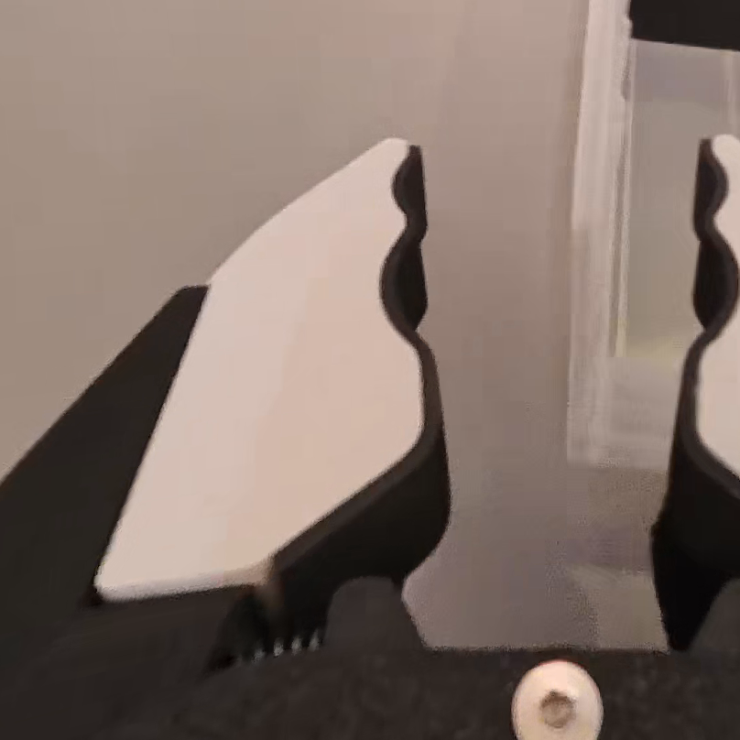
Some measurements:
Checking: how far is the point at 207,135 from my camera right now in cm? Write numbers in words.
twenty-four centimetres
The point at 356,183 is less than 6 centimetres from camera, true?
no
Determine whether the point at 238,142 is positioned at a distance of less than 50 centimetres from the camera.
yes
